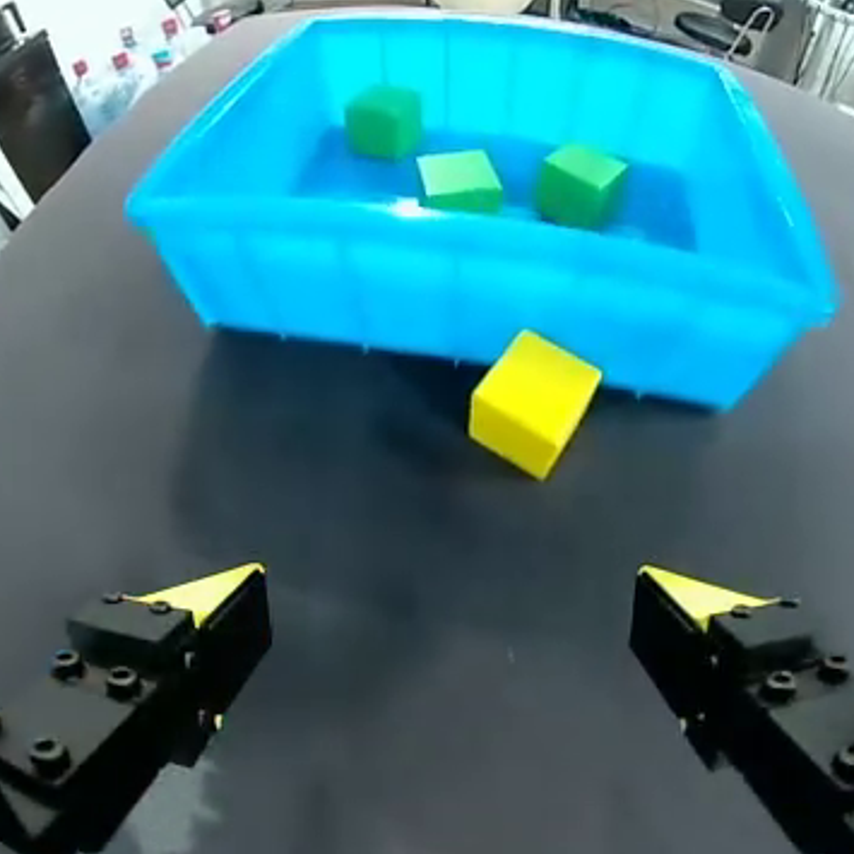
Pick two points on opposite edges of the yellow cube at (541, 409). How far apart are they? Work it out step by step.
Real size ≈ 3.1 cm
Edges: (487, 376), (575, 430)
Size in pixels = sqrt((575 - 487)^2 + (430 - 376)^2) = 103 px
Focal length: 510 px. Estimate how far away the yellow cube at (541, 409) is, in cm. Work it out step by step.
Distance from the camera = focal length * real size / size in pixels = 510 * 3.1 / 103 = 15.3 cm
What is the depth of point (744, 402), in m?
0.184
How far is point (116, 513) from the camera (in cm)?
15.8
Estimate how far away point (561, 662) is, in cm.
13.8
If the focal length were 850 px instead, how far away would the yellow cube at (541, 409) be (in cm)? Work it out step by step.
Distance from the camera = focal length * real size / size in pixels = 850 * 3.1 / 103 = 25.6 cm
